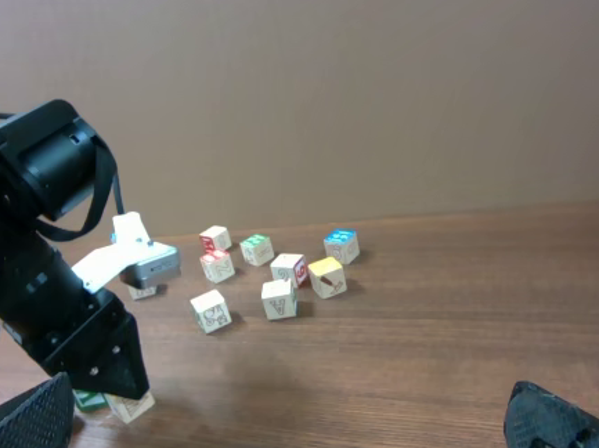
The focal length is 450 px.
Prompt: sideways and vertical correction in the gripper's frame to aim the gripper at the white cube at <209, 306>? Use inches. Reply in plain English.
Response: It's 3.3in left and 7.1in down.

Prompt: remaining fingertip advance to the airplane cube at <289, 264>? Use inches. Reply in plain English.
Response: 14.6in from the fingertips.

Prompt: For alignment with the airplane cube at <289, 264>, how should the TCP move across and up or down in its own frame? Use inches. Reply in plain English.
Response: Shift 0.1in left and 6.5in down.

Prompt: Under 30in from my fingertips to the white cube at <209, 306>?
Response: yes

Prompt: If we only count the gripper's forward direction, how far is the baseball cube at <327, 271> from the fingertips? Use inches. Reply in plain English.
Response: Around 13.5in to go.

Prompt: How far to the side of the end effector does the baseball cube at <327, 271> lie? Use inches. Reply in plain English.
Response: 1.4in right, roughly.

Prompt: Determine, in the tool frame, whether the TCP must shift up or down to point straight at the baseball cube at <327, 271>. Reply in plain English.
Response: Move the gripper down.

